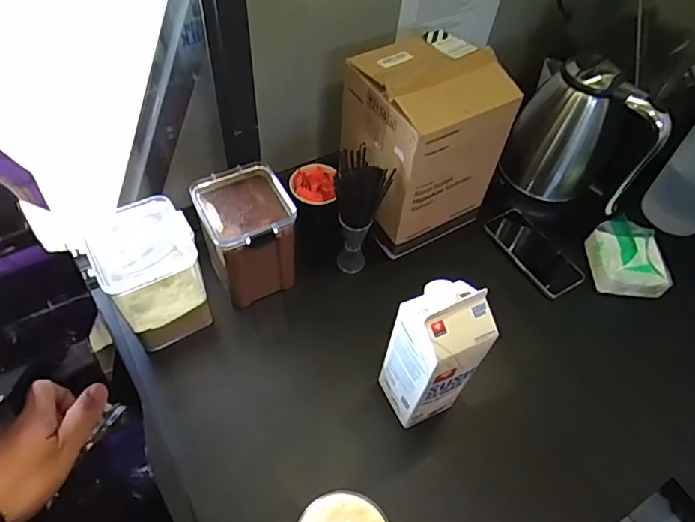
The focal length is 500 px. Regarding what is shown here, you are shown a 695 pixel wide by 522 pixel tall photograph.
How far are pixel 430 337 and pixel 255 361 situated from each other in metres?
0.304

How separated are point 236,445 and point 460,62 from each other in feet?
1.811

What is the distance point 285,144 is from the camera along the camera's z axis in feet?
2.570

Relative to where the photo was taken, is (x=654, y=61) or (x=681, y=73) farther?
(x=654, y=61)

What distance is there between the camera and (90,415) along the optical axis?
16.10 inches

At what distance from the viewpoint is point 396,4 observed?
0.711m

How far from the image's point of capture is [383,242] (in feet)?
2.522

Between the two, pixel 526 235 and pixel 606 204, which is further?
pixel 526 235

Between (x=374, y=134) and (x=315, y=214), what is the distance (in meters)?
0.156

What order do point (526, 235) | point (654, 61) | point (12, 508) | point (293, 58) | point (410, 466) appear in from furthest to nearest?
point (526, 235)
point (654, 61)
point (293, 58)
point (410, 466)
point (12, 508)

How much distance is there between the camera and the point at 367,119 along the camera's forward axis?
2.164 feet

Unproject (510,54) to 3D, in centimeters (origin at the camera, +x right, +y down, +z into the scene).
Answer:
(30.2, -38.2, 92.2)

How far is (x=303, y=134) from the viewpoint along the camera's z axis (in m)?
0.798

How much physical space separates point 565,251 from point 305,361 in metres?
0.457

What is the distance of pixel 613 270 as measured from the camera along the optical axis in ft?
2.366

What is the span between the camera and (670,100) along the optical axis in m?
0.728

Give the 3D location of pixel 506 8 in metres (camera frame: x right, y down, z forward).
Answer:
(0.280, -0.444, 0.878)

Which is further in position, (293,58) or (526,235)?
(526,235)

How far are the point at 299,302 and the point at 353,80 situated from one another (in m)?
0.314

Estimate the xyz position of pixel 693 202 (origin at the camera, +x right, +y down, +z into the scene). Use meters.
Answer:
(0.555, -0.094, 0.799)

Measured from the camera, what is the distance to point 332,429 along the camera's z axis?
2.098ft

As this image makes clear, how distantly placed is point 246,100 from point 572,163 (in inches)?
19.57

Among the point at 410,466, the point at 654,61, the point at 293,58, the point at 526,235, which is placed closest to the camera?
the point at 410,466
